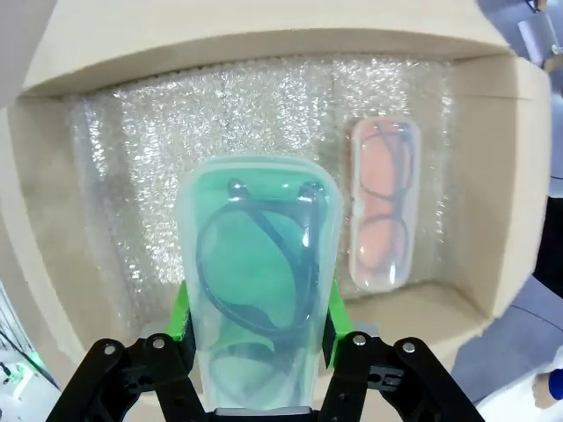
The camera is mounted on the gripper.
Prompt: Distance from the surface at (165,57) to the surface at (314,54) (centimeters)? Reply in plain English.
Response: A straight line from the surface at (314,54) to the surface at (165,57) would be 12.0 centimeters long.

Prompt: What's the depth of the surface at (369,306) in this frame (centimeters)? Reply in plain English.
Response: The estimated depth of the surface at (369,306) from the camera is 31.4 centimeters.

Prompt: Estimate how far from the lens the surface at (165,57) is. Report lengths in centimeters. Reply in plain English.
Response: The surface at (165,57) sits 17.9 centimeters from the camera.

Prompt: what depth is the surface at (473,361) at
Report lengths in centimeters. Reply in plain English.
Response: In camera coordinates, the surface at (473,361) has a depth of 147.6 centimeters.

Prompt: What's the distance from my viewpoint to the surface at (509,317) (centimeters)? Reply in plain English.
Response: The estimated depth of the surface at (509,317) from the camera is 153.4 centimeters.

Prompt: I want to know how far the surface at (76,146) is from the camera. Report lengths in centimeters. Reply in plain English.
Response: Seen from the camera, the surface at (76,146) lies at a depth of 22.0 centimeters.

